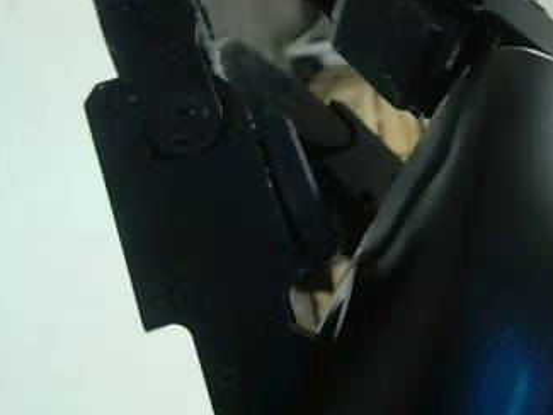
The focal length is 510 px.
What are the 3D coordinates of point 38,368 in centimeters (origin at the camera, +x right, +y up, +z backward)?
(-15.7, -10.6, -37.0)

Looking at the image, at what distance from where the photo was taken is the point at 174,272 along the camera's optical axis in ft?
0.25

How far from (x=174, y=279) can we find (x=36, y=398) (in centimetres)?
34.7

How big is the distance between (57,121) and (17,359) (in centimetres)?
16.1

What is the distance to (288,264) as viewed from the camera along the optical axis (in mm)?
76

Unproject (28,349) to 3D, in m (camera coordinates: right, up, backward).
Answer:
(-0.160, -0.091, -0.360)

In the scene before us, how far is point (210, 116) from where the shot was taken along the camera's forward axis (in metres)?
0.08

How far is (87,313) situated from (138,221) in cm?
37.1

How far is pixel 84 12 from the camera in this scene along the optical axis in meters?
0.41

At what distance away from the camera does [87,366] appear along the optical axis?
16.48 inches

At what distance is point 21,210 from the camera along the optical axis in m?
0.35

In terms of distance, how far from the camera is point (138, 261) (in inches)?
2.97

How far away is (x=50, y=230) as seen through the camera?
376mm

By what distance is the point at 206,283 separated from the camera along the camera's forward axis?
0.07 metres

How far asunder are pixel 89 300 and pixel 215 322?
1.223ft

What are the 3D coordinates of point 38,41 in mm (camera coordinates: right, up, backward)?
(-163, 115, -362)
